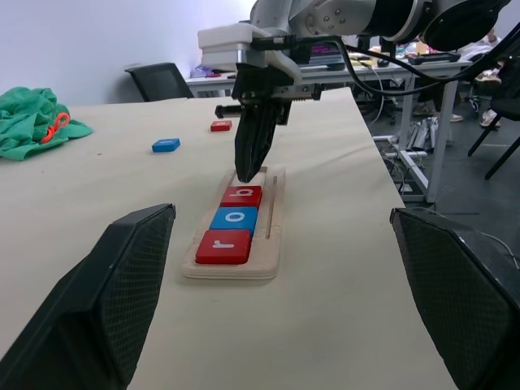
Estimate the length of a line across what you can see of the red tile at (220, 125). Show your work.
True span ≈ 3.4 cm
Edge pixels: (210, 125), (231, 125)
Span in the image = 231 - 210 = 21 px
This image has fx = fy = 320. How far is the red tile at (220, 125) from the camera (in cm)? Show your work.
Depth = focal length × true span / span in the image = 320 × 3.4 / 21 = 51.8 cm
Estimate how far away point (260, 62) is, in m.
0.241
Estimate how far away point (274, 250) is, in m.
0.198
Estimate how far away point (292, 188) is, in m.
0.276
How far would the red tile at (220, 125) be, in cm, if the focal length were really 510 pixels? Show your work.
Depth = focal length × true span / span in the image = 510 × 3.4 / 21 = 82.6 cm
